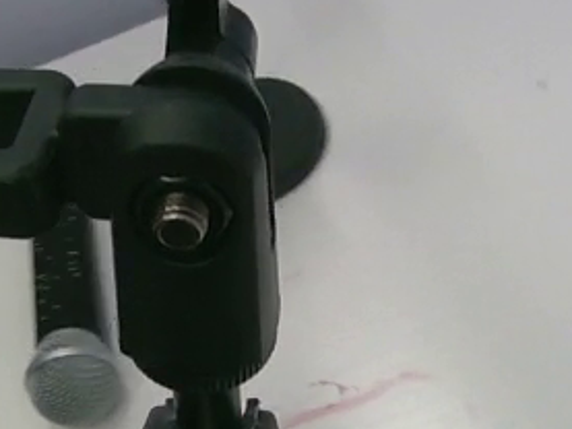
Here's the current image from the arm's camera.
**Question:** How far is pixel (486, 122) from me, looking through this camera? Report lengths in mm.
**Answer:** 521 mm

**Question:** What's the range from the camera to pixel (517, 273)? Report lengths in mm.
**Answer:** 445 mm

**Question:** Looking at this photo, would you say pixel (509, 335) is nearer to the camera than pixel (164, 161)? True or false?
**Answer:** false

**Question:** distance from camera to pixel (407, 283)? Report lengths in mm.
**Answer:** 458 mm

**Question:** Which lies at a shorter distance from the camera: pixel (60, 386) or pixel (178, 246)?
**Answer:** pixel (178, 246)

